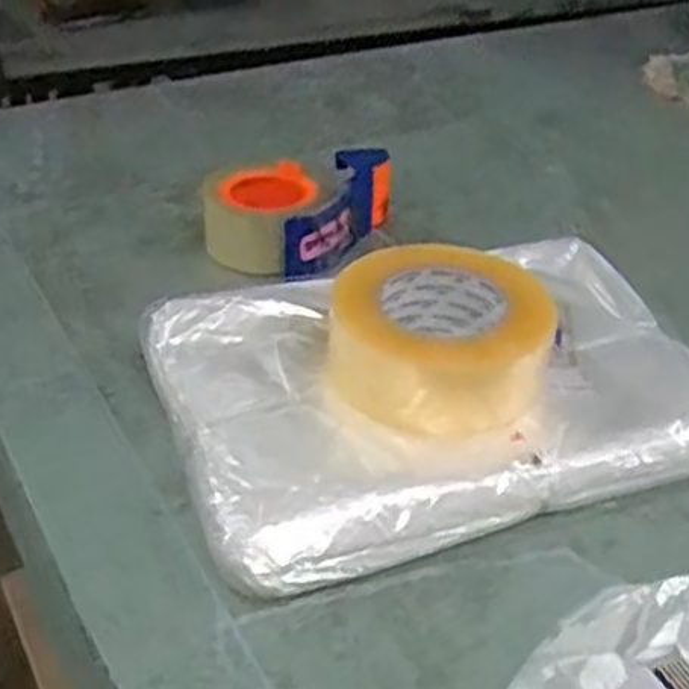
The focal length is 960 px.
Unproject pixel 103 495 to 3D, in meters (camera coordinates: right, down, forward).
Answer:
(-0.147, 0.092, 0.580)

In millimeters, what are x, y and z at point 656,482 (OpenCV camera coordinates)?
(179, 79, 555)

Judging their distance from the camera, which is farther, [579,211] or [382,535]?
[579,211]

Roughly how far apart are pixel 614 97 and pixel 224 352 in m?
0.75

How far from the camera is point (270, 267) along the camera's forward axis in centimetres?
75.1

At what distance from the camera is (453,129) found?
1.07 meters

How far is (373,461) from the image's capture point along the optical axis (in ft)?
1.72

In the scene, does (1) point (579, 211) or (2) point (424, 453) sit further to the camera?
(1) point (579, 211)

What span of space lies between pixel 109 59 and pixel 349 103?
755 mm

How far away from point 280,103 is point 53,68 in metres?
0.76

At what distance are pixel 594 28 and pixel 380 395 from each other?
0.94m

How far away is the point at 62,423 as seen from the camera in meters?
0.66

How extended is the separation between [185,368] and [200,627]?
0.577ft

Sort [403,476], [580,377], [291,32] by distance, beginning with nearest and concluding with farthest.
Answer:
1. [403,476]
2. [580,377]
3. [291,32]

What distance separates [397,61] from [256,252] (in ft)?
1.79

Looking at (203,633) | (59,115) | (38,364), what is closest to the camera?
(203,633)

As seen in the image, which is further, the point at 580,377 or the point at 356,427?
the point at 580,377

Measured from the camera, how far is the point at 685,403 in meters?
0.59

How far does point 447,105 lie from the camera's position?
1.11 meters

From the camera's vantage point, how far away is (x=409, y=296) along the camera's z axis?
61.7 centimetres

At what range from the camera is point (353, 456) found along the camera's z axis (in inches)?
20.67

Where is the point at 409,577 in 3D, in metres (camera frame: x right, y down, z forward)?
(0.034, 0.121, 0.499)

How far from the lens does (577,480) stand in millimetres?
537
